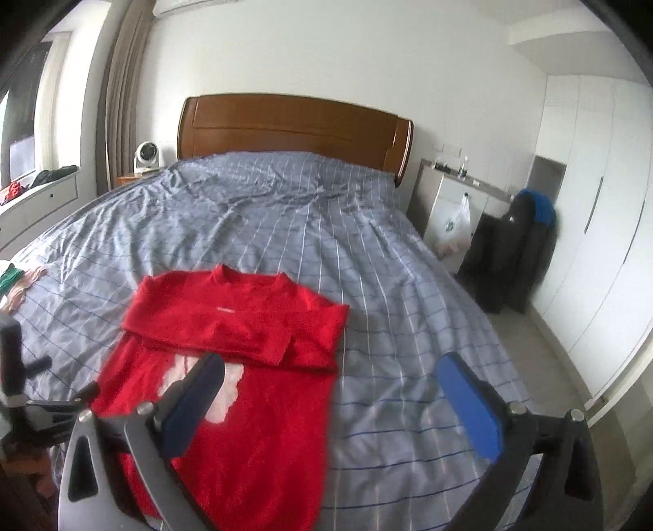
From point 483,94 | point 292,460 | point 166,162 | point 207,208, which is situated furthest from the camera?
point 166,162

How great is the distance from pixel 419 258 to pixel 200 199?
88.8 cm

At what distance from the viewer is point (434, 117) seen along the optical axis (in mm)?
1589

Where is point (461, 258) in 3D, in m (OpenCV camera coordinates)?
(1.011, -0.174, 1.723)

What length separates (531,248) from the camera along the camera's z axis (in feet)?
4.564

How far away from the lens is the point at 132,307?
345mm

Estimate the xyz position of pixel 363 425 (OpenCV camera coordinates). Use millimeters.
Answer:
(46, 194, 296)

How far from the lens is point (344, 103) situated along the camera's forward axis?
1508 millimetres

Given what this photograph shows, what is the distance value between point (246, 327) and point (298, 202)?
79.8cm

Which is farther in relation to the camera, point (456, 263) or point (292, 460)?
point (456, 263)

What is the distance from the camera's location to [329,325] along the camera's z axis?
0.426 metres

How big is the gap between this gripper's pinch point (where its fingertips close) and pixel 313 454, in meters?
0.209

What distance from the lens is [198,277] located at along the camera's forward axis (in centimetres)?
49.0

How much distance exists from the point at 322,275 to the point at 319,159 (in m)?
1.190

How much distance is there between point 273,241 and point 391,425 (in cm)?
56.7

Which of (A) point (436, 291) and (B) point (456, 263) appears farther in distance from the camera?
(B) point (456, 263)

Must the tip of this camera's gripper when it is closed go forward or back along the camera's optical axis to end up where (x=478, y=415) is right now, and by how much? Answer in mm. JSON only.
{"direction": "back", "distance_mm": 60}

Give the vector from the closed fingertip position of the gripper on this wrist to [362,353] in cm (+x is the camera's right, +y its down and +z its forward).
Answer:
(5.6, 8.4, 28.1)

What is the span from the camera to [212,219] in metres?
0.765

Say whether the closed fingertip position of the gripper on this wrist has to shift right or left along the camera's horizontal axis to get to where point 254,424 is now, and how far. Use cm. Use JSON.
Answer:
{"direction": "left", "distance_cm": 9.3}

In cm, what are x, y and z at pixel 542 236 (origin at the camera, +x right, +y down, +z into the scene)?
(157.7, -32.8, 132.9)

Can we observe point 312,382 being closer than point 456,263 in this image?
Yes

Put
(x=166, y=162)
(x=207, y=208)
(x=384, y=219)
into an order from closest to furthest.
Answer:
(x=207, y=208) → (x=384, y=219) → (x=166, y=162)

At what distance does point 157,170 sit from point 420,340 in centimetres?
231.3

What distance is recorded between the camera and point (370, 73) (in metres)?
1.418

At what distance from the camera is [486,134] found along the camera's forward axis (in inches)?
63.70

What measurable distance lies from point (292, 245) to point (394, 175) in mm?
1360
